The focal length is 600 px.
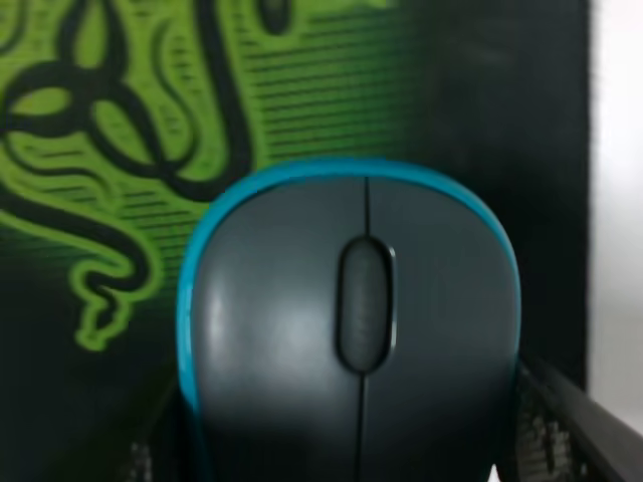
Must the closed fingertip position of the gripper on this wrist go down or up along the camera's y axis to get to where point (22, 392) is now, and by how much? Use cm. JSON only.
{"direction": "down", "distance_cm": 2.2}

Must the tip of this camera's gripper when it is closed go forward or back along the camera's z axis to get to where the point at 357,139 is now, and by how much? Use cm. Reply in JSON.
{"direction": "forward", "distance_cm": 6.0}

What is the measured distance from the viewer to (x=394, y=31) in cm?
16.9

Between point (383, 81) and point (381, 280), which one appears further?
point (383, 81)

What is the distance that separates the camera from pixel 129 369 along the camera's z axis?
0.361ft

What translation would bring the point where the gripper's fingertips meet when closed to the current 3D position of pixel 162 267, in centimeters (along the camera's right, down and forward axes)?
(-5.6, -2.3, 7.7)

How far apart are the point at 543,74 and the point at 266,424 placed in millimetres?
125

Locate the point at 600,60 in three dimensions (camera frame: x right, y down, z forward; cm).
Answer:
(7.8, -5.2, 17.1)

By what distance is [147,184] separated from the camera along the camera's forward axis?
187mm

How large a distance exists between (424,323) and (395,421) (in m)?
0.019

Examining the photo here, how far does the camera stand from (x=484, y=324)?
11.3cm

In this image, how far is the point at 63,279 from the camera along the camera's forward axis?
20.0 cm

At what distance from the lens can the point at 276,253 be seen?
0.110 metres

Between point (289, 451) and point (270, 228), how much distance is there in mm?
41

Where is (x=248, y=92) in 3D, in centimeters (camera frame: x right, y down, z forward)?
(-2.1, -4.4, 17.6)

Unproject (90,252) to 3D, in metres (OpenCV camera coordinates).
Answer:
(-0.073, 0.002, 0.196)

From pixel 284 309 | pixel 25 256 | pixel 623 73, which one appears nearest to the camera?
pixel 284 309

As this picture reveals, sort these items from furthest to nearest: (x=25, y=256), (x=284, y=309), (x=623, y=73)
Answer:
(x=25, y=256)
(x=623, y=73)
(x=284, y=309)

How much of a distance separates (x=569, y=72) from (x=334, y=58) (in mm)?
66

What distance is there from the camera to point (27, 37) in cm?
17.3

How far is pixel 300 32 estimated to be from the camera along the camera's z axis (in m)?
0.170

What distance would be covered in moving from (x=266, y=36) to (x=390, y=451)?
4.58 inches

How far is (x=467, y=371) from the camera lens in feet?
0.368

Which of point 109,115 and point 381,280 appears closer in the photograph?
point 381,280

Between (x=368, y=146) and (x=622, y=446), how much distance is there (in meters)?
0.112

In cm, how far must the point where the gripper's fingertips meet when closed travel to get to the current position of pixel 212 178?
9.1

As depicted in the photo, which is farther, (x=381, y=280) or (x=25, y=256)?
(x=25, y=256)
